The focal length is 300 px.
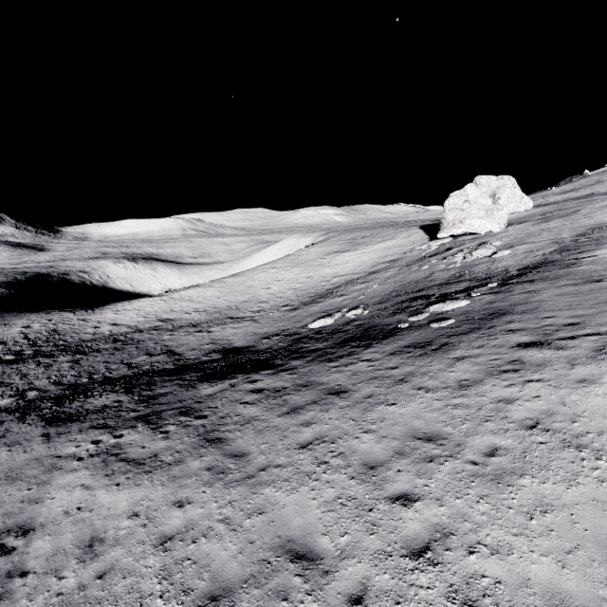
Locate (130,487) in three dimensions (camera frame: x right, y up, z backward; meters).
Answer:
(-5.44, -5.79, -9.53)

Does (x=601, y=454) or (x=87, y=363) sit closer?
(x=601, y=454)

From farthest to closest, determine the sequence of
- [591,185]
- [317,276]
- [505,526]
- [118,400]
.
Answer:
[591,185], [317,276], [118,400], [505,526]

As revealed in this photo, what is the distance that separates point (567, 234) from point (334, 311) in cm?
1949

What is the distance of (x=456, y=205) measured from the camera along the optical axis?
36.5 metres

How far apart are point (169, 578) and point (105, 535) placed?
9.25 feet

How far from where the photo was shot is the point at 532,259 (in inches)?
819

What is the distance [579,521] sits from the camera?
5379 millimetres

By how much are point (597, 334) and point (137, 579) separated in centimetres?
1466

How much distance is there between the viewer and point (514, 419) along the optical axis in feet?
25.5

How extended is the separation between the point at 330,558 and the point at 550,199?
228 ft

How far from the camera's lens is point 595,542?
199 inches

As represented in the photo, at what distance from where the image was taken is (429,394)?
973 cm

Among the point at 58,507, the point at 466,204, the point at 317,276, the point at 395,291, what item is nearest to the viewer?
the point at 58,507

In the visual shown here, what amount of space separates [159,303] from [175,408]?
35351 mm

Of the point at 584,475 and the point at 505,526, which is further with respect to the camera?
the point at 584,475

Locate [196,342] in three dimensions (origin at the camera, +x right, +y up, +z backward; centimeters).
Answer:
(-971, -358, -2761)

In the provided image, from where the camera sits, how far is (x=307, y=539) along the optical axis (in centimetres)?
648

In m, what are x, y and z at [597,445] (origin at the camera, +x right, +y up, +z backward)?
(6.34, -3.05, -6.54)

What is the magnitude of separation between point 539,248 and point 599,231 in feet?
16.0

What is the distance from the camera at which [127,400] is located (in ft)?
54.9

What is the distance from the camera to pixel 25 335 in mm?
35188

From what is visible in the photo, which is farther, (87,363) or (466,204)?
(466,204)
